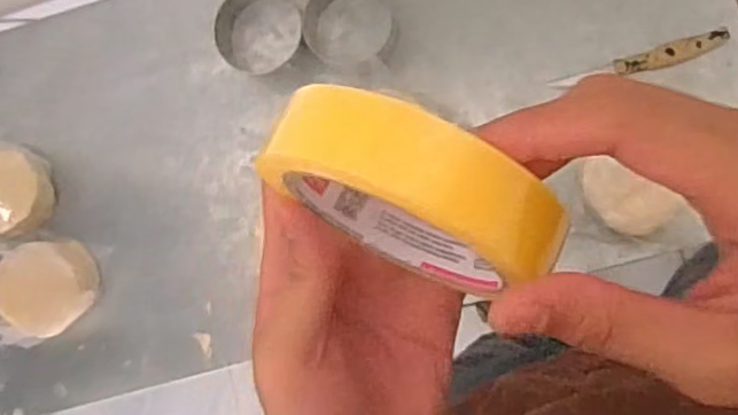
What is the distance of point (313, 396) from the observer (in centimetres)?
27.7

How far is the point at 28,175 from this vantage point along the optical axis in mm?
719

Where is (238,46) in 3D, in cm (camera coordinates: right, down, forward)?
(-12.7, -16.0, 72.8)

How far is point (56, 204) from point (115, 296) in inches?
4.24

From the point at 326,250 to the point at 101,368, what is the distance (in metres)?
0.55

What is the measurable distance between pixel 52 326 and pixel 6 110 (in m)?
0.23

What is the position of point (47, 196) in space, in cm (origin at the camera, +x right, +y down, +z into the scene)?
(-31.1, -1.3, 74.2)

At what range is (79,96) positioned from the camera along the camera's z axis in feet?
2.46

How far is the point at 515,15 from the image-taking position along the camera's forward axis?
2.270ft

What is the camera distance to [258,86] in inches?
28.66

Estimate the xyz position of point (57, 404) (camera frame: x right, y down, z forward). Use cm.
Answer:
(-29.7, 18.6, 75.1)

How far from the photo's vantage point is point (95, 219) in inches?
29.75

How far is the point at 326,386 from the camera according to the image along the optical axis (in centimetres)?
28.0

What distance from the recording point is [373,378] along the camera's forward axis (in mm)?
296

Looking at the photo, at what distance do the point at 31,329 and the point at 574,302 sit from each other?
62.3 cm

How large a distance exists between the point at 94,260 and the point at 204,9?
270mm

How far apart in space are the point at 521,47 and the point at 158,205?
0.39 m

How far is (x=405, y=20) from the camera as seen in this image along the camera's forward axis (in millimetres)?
707
